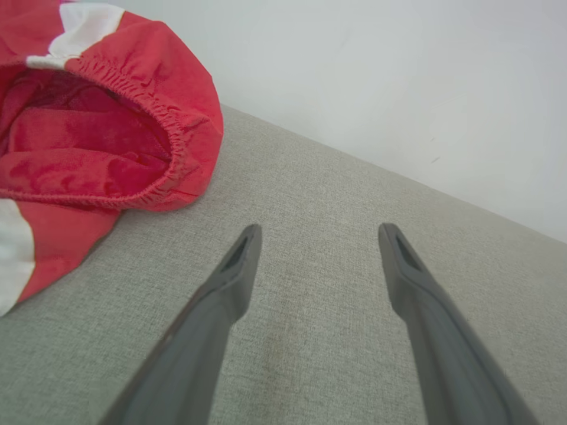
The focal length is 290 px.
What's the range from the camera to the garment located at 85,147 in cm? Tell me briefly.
21.4 cm, roughly.
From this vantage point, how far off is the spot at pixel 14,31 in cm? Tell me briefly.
About 19.0 cm from the camera.
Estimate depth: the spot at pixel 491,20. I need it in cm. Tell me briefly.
Roughly 43.2 cm.
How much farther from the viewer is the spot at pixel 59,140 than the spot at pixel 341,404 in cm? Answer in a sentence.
The spot at pixel 59,140 is farther by 4.1 cm.
